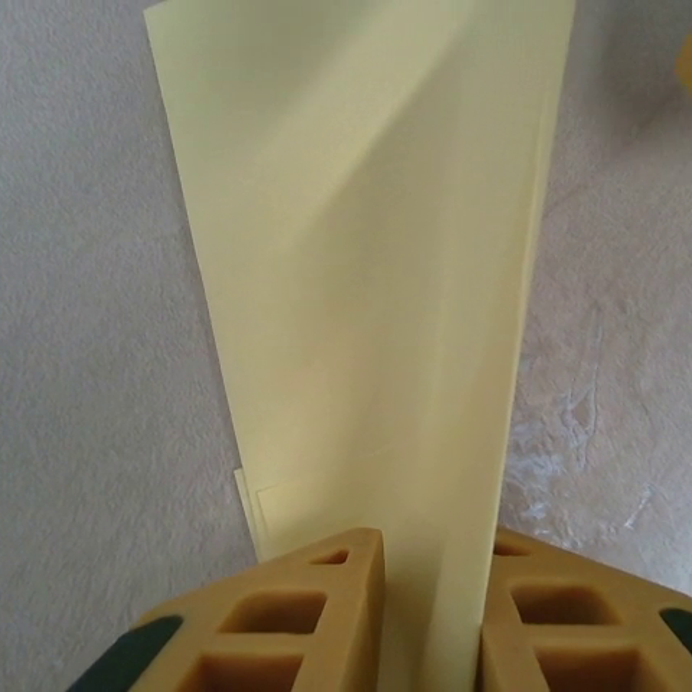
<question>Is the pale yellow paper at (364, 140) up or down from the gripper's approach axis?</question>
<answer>up</answer>
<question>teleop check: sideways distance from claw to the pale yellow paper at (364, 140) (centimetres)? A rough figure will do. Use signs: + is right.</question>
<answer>-1</answer>
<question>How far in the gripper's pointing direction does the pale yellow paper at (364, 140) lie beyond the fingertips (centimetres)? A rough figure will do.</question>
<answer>6</answer>
